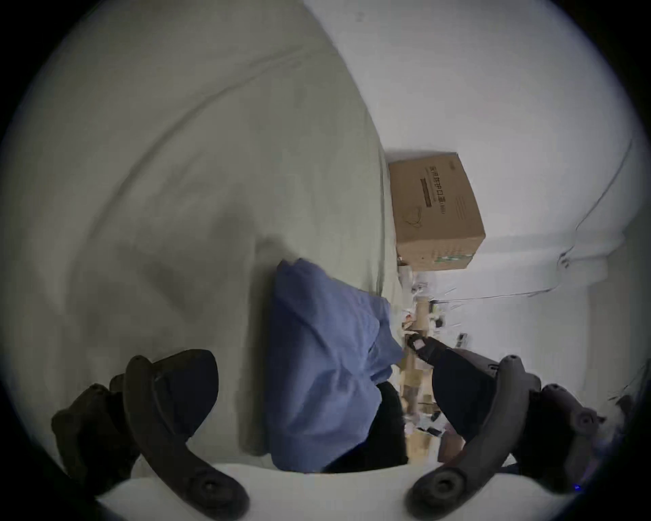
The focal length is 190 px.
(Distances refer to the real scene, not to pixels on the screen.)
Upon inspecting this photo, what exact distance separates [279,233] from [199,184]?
7.3 cm

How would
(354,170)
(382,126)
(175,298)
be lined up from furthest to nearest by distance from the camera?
1. (382,126)
2. (354,170)
3. (175,298)

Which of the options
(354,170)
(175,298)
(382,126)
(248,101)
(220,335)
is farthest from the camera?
(382,126)

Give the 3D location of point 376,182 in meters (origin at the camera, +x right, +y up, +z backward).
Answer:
(0.163, 0.257, -0.579)

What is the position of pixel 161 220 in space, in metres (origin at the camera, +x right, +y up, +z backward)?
(-0.076, 0.019, -0.067)

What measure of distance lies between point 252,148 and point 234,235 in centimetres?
6.9

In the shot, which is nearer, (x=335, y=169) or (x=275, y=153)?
(x=275, y=153)

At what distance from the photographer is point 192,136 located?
0.077 m

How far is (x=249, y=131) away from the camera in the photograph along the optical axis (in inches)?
4.64

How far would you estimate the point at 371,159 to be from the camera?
1.853 ft

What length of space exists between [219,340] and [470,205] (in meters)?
1.171

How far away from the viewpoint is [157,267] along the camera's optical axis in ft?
0.215

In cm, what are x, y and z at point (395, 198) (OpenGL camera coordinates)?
(41.0, 37.1, -104.8)

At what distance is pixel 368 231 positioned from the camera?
16.01 inches

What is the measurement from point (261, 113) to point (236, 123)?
0.037 metres

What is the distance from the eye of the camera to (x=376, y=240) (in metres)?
0.477

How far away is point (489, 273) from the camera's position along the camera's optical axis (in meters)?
2.455

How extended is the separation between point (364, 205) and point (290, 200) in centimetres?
27.3

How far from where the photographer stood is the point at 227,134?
0.329 feet

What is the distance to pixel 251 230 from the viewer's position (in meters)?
0.122

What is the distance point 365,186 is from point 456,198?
0.795 meters

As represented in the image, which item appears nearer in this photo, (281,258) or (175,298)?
(175,298)

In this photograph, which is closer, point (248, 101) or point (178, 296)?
point (178, 296)
